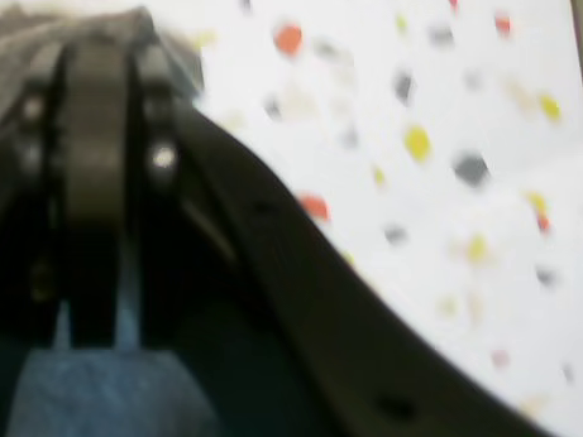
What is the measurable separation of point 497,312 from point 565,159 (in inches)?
2.59

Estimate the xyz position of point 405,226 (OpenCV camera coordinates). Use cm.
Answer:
(3.9, 0.2, 27.4)

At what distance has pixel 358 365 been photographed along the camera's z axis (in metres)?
0.068

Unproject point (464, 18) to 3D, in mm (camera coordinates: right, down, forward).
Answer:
(64, -78, 286)

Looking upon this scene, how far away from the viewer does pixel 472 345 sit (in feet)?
0.927

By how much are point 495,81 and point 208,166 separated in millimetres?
222

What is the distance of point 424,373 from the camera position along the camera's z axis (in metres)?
0.069

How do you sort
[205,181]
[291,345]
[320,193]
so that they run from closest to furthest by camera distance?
[291,345] → [205,181] → [320,193]

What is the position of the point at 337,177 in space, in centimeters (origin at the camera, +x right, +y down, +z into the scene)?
(1.5, -1.5, 26.4)

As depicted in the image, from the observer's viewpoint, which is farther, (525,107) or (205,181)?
(525,107)

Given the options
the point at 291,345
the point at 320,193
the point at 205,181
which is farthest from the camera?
the point at 320,193

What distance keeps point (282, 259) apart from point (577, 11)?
0.864 feet

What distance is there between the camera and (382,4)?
0.895ft

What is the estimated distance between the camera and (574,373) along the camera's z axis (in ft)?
0.979

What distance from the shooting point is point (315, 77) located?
262mm

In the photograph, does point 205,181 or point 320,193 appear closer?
point 205,181

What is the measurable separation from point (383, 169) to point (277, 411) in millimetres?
204

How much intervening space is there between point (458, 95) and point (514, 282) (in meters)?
0.073

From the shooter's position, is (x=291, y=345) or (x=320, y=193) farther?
(x=320, y=193)

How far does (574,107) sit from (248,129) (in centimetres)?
13.3

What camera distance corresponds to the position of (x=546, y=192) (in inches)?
11.69

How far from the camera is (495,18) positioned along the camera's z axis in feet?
0.955

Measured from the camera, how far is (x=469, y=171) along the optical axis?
28.5 cm
